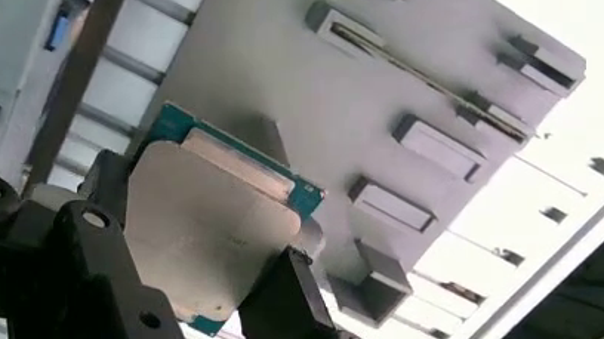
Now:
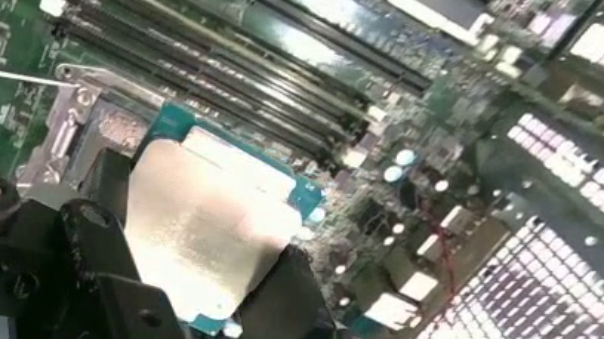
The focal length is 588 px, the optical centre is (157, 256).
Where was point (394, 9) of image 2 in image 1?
out of view
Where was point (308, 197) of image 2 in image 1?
moved
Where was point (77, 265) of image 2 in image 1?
on the gripper
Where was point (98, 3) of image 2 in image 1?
out of view
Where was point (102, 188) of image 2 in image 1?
on the gripper
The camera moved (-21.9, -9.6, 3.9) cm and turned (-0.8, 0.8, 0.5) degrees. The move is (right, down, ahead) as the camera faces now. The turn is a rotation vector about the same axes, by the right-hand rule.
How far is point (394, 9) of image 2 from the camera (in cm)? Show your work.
Match in image 1: out of view, so can't triangulate
Depth by eye: about 18.5 cm
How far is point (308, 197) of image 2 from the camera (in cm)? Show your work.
Match in image 1: it moved, so can't triangulate
Depth by eye: about 14.1 cm
